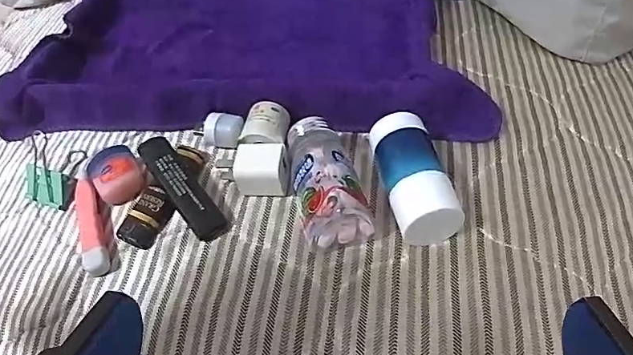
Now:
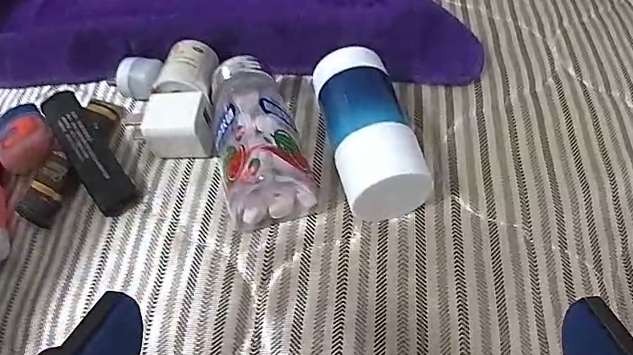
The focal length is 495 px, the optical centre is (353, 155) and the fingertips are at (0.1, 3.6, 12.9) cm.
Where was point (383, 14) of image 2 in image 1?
[423, 86]
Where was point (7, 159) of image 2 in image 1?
[105, 191]
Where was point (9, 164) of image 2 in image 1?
[105, 195]
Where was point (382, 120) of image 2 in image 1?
[426, 169]
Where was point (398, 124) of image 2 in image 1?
[438, 172]
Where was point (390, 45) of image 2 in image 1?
[429, 111]
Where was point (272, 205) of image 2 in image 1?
[340, 233]
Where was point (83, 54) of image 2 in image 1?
[170, 108]
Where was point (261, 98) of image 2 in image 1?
[332, 150]
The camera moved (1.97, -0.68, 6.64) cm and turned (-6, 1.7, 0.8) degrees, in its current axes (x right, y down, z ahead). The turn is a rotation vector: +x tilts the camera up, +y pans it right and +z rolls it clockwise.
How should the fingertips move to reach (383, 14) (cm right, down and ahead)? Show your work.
In image 1: (423, 86)
Lens distortion: small
Corrected for the turn = (423, 86) rotated by (6, -1.7, -0.8) degrees = (408, 32)
Shift in x = 408 - 383 = 25 px
Pixels from centre = 408 - 353 = 55 px
Depth = (focal length * move right - pixels from centre * move ahead) / shift = (495 * 1.97 - 55 * 6.64) / 25 = (975.15 - 365.2) / 25 = 609.95 / 25 = 24.4 cm
Right of the camera ≈ 1.5 cm
Down from the camera ≈ -7.2 cm
From the fingertips = (right, down, depth) - fingertips = (1.5, -7.2, 24.4) - (0.1, 3.6, 12.9) = (1.4, -10.8, 11.5) cm
If I closed now, would that point be between the fingertips? no
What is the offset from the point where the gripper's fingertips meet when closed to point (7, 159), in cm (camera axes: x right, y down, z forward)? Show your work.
In image 1: (105, 191)
Lens distortion: too large to triangulate
Depth by eye ≈ 22.5 cm
Right of the camera ≈ -19.2 cm
Down from the camera ≈ 0.2 cm
From the fingertips = (right, down, depth) - fingertips = (-19.2, 0.2, 22.5) - (0.1, 3.6, 12.9) = (-19.3, -3.4, 9.6) cm
If I closed now, would that point be between the fingertips? no
